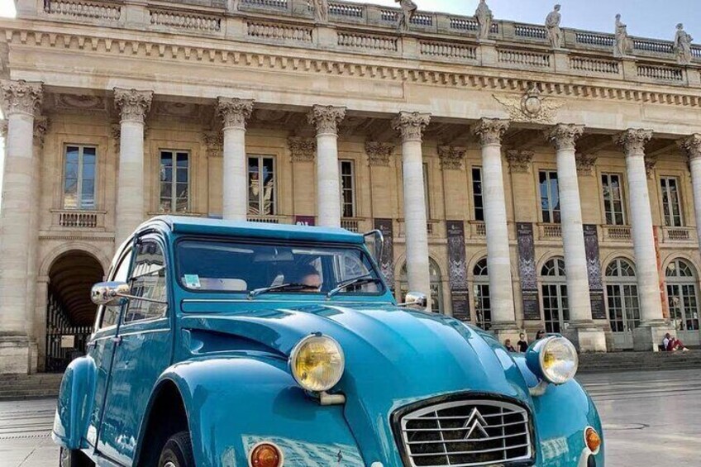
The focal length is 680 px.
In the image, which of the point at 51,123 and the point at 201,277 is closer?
the point at 201,277

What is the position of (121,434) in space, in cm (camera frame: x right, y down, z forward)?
(-146, 128, 432)

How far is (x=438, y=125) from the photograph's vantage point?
28844 millimetres

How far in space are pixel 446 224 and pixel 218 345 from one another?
86.7 feet

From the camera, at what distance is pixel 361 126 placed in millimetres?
28734

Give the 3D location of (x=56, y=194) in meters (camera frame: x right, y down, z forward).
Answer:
(-10.99, -1.45, 25.33)

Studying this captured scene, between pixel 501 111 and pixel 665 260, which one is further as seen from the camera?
pixel 665 260

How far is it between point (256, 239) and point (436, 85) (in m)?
23.5

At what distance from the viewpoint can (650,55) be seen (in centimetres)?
3112

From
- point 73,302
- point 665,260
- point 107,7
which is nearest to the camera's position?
point 107,7

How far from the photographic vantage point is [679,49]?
103 feet

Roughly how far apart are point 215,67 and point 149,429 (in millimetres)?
22171

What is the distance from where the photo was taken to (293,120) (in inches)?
1091

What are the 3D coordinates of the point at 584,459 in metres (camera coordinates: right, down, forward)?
(1.21, 1.17, 3.51)

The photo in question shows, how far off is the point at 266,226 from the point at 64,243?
22511mm

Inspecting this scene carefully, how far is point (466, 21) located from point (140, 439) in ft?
93.5

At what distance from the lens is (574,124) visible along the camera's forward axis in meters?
28.5

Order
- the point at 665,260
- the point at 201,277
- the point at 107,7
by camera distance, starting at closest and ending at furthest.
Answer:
the point at 201,277
the point at 107,7
the point at 665,260

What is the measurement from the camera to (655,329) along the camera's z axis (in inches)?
1102

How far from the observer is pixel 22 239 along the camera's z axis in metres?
21.8

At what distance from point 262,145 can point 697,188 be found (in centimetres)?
1934

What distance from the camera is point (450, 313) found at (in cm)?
2877

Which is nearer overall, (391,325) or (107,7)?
(391,325)
